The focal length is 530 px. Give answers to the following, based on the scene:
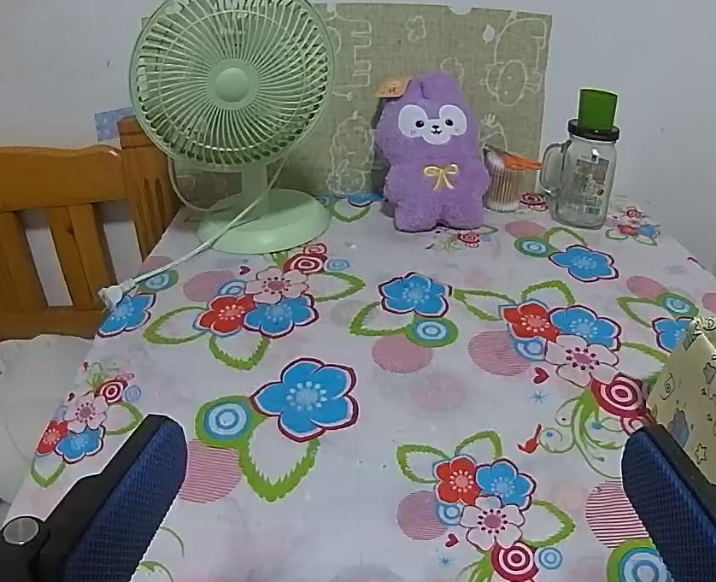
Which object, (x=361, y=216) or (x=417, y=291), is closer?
(x=417, y=291)

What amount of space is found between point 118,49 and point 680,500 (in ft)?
2.651

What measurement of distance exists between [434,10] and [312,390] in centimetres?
54.6

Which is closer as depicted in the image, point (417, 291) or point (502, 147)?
point (417, 291)

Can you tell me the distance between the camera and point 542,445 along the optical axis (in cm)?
35.6

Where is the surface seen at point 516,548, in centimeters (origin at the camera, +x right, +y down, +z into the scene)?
(9.5, 16.0, 28.7)

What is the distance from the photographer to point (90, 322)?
2.777ft

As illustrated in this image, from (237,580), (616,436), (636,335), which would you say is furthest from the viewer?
(636,335)

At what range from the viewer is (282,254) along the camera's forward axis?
62.5cm

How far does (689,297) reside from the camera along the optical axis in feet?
1.695

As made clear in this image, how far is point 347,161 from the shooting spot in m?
0.767

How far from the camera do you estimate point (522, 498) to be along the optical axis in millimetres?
319

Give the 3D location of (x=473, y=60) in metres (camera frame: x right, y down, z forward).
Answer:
(0.163, -0.332, 0.695)

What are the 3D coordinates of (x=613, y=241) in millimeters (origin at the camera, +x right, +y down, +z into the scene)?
(337, -64, 639)

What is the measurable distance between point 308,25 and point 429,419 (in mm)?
393

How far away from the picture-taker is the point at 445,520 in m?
0.309

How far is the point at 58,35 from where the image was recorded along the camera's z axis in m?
0.632

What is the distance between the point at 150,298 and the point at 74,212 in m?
0.331

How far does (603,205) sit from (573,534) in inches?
19.68

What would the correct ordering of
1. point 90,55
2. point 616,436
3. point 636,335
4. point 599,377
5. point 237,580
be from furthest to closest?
point 90,55, point 636,335, point 599,377, point 616,436, point 237,580

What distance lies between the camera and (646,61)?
0.687 metres

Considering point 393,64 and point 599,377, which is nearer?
point 599,377

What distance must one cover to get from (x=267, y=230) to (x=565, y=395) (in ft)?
1.313
